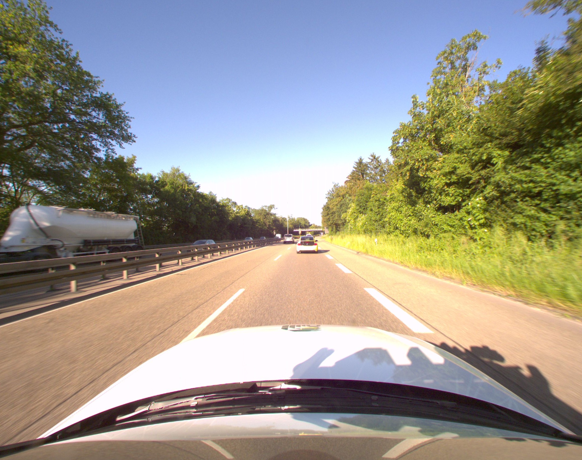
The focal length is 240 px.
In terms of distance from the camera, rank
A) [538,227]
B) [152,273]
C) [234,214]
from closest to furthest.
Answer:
[538,227] → [152,273] → [234,214]

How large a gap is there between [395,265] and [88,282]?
13.5 metres

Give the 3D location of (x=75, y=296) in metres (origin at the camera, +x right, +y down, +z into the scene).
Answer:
(-5.76, 1.76, 6.52)

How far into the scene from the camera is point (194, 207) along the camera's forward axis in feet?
142

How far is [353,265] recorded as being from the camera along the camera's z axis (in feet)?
38.7

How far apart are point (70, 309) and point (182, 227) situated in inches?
1647

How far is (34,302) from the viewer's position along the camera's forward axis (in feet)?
20.1

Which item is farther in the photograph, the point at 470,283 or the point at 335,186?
the point at 335,186

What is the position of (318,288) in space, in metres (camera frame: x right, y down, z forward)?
(0.77, 1.64, 6.68)

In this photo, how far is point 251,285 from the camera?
731 centimetres

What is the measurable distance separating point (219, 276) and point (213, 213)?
53.7 meters

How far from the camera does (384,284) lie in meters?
7.25

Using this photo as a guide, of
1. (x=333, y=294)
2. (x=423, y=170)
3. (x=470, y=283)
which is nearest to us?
(x=333, y=294)

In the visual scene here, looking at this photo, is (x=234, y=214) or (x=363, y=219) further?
(x=234, y=214)

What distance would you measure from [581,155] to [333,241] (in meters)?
33.8

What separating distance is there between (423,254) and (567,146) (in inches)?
228

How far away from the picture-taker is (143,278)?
29.3ft

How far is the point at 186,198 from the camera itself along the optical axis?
4378 cm

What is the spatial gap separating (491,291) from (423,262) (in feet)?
12.2

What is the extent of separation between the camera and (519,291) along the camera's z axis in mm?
5300

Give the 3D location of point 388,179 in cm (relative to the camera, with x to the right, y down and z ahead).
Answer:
(1017, -521, 2474)

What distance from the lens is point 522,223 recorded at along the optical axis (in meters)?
8.63
